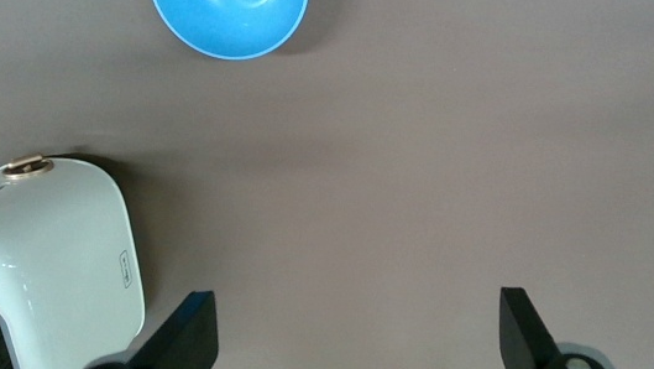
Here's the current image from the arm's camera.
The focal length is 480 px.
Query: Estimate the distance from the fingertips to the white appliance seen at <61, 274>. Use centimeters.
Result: 37.2
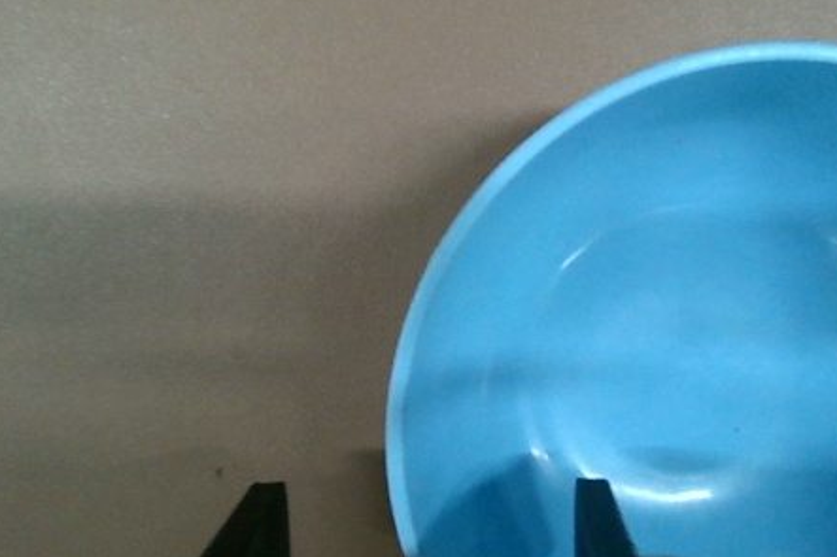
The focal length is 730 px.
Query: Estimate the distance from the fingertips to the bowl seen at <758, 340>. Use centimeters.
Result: 8.6
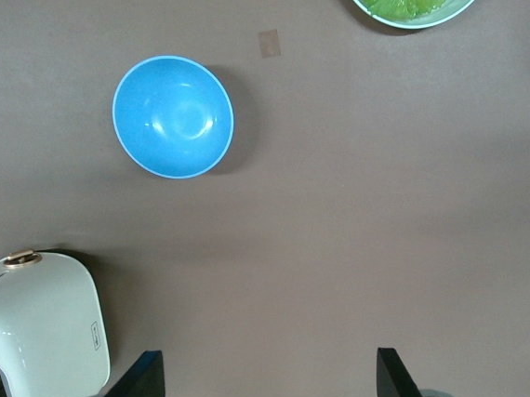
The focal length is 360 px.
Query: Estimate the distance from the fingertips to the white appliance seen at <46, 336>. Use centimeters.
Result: 37.0
